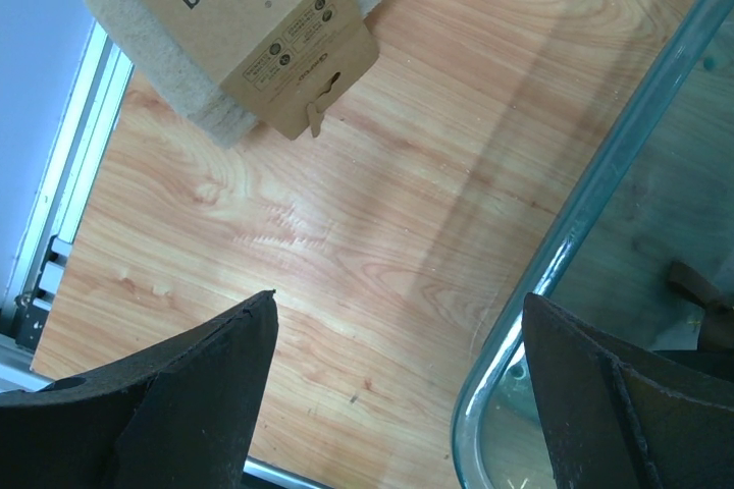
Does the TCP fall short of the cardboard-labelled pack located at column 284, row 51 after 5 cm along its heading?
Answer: yes
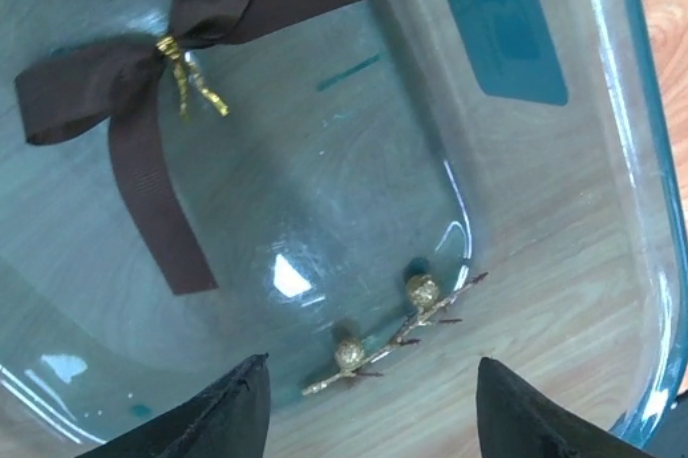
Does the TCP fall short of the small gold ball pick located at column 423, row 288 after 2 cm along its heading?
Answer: yes
